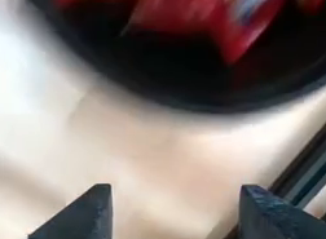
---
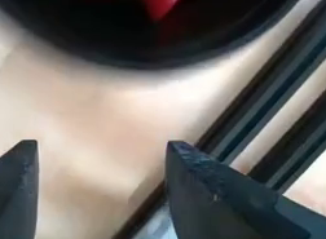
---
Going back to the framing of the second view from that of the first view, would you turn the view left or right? Right.
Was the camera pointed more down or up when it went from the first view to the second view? Down.
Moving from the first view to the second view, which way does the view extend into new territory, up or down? Down.
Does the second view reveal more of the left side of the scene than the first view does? No.
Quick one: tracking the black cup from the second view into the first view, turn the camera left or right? Right.
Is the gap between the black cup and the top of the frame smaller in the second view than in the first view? Yes.
